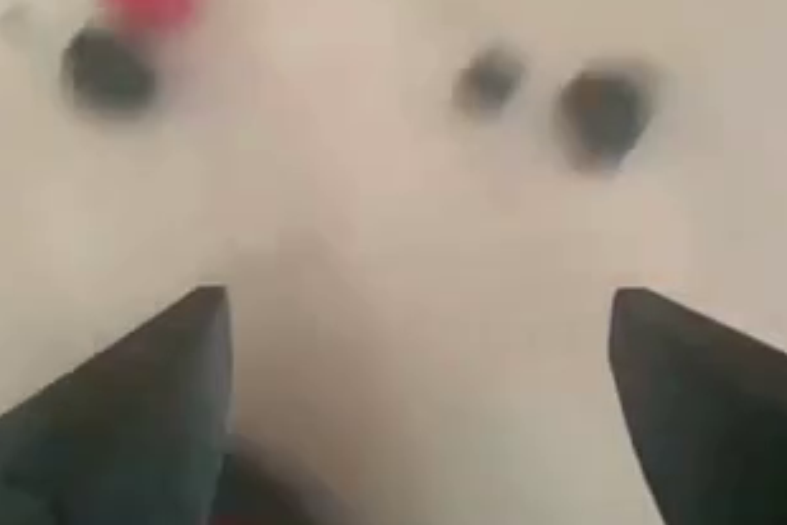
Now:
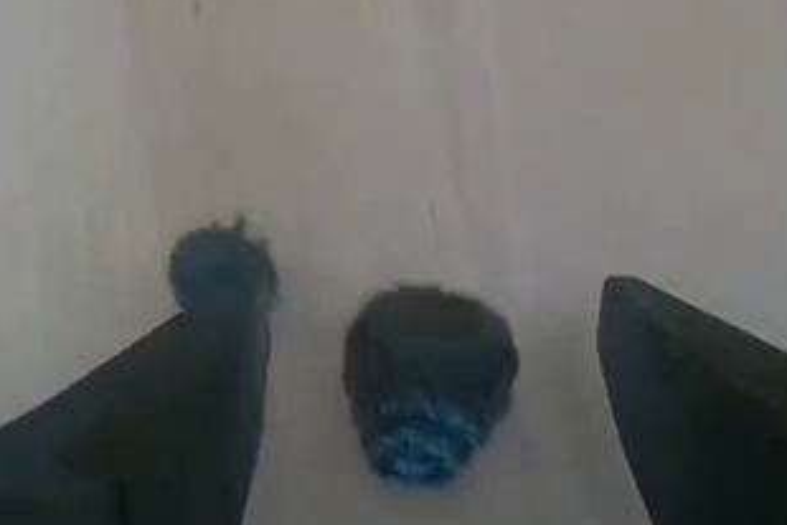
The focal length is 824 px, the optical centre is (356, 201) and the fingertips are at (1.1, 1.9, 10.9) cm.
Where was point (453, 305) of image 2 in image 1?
[610, 84]
